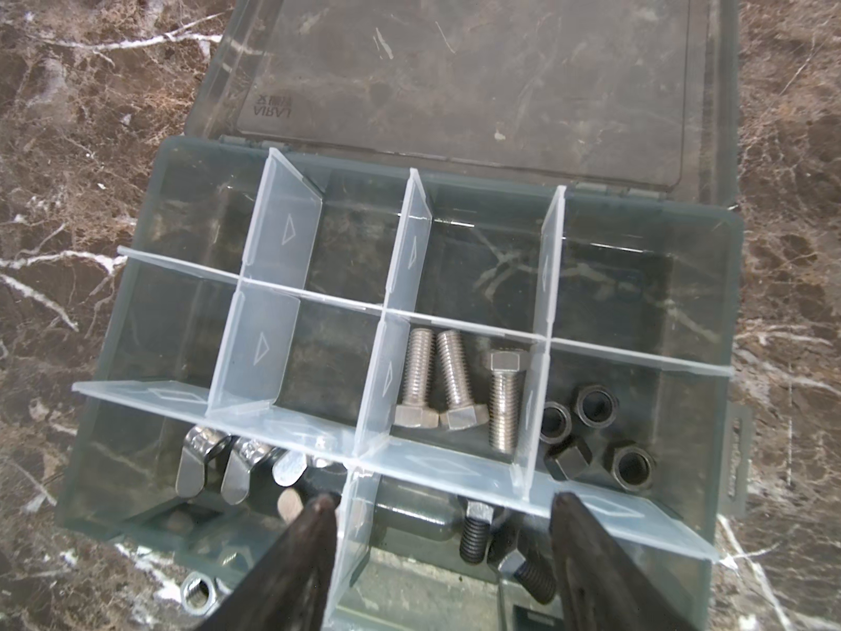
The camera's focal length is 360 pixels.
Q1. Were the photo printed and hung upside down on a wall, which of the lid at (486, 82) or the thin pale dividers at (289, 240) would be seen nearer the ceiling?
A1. the thin pale dividers

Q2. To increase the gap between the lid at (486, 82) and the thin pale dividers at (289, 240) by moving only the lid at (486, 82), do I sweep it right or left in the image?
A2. right

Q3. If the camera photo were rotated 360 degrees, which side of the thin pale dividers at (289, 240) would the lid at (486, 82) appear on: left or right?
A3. right

